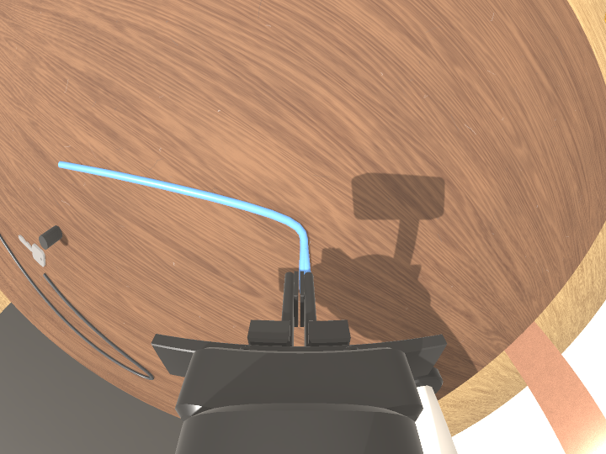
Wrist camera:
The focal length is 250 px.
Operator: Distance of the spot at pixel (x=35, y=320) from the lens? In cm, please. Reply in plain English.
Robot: The depth at the spot at pixel (x=35, y=320) is 23.3 centimetres.
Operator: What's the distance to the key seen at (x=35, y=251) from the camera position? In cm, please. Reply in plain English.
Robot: Along the camera's viewing axis, the key seen at (x=35, y=251) is 17.5 centimetres out.
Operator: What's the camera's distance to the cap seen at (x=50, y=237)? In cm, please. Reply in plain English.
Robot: The cap seen at (x=50, y=237) appears at a camera distance of 15.5 centimetres.
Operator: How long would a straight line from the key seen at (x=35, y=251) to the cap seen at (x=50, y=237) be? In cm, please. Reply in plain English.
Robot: The straight-line distance between the key seen at (x=35, y=251) and the cap seen at (x=50, y=237) is 7.8 centimetres.
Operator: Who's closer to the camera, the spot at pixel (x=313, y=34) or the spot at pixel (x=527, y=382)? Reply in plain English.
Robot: Checking the spot at pixel (x=313, y=34) against the spot at pixel (x=527, y=382), the one with less depth is the spot at pixel (x=313, y=34).
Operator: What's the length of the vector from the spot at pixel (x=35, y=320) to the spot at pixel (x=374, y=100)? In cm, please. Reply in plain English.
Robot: A string stretched from the spot at pixel (x=35, y=320) to the spot at pixel (x=374, y=100) would measure 56.6 centimetres.
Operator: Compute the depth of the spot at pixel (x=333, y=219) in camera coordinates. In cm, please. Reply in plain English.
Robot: Along the camera's viewing axis, the spot at pixel (x=333, y=219) is 17.7 centimetres out.
